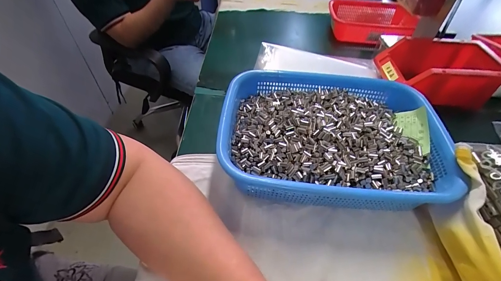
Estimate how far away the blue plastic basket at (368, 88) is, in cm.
35.3
